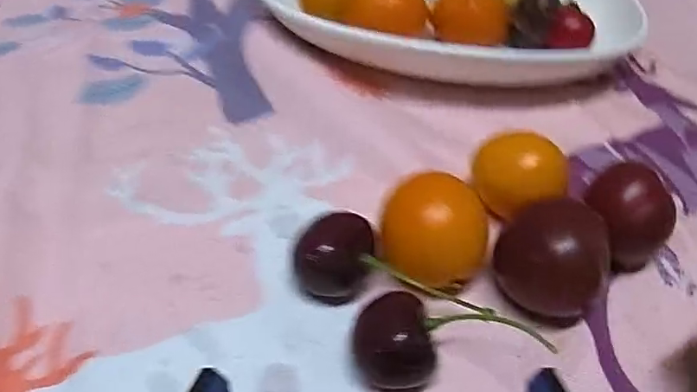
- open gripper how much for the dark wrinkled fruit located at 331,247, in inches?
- about 0.9 in
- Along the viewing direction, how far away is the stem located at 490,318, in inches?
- about 6.8 in
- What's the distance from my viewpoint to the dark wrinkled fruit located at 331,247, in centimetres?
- about 16.9 cm
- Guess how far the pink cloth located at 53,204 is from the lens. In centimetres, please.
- about 19.9 cm
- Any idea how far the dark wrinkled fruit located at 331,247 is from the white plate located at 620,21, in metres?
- about 0.269 m
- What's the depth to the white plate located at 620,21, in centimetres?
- about 30.6 cm
